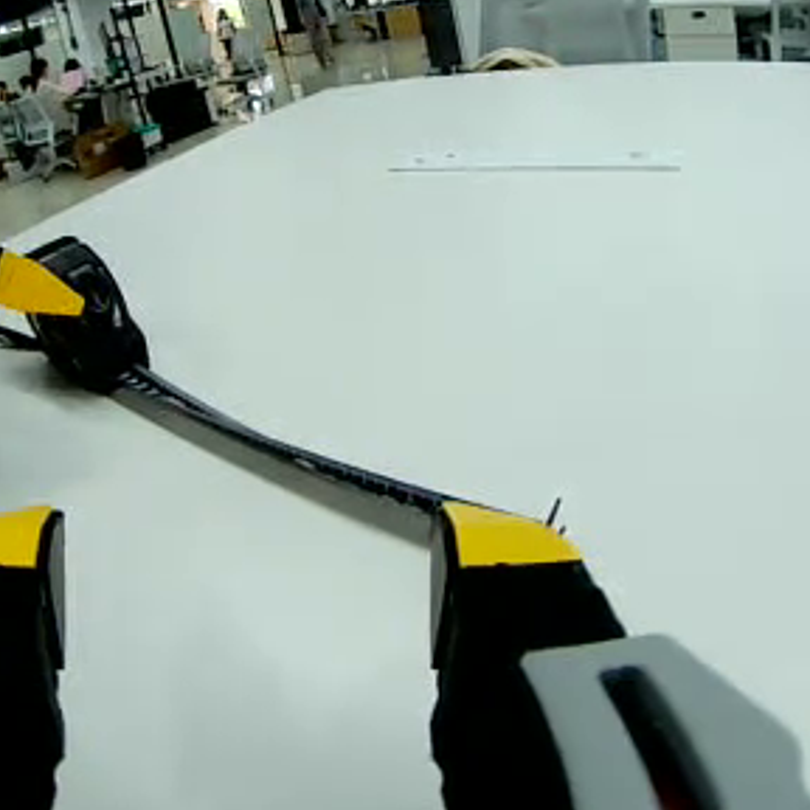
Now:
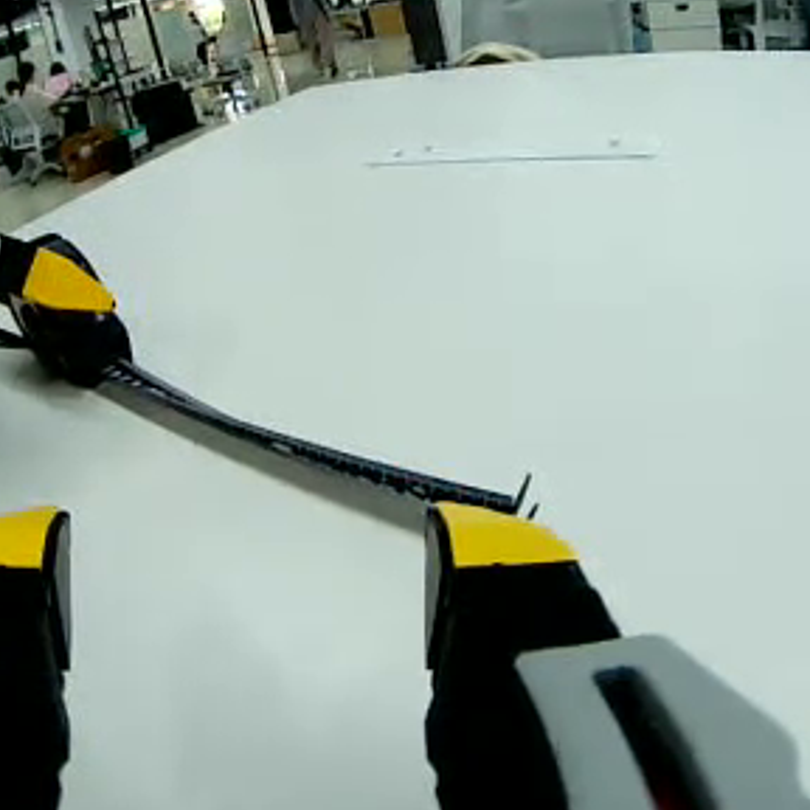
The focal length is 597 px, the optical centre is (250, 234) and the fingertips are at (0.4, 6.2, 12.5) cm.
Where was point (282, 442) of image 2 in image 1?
[306, 459]
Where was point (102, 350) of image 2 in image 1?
[116, 355]
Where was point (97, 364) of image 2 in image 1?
[111, 369]
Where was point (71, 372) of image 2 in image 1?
[84, 376]
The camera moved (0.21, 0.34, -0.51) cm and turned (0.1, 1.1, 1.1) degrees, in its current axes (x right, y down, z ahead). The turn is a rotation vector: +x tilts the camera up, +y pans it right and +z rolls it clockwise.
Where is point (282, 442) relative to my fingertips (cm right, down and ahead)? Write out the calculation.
Match in image 1: (306, 459)
Lens distortion: too large to triangulate
Estimated depth: about 23.8 cm
Right of the camera: about 1.4 cm
Down from the camera: about 8.7 cm
Offset = (right, down, depth) - fingertips = (1.4, 8.7, 23.8) - (0.4, 6.2, 12.5) = (1.0, 2.5, 11.3) cm
Between the fingers? no
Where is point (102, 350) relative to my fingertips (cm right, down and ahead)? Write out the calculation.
Match in image 1: (116, 355)
Lens distortion: small
With the camera's turn undone = (116, 355) rotated by (-0.1, -1.1, -1.1) degrees = (106, 359)
Shift in y = 359 - 350 = 9 px, too small to triangulate
Estimated depth: about 33.8 cm
Right of the camera: about -8.6 cm
Down from the camera: about 6.8 cm
Offset = (right, down, depth) - fingertips = (-8.6, 6.8, 33.8) - (0.4, 6.2, 12.5) = (-9.0, 0.6, 21.3) cm
Between the fingers? no
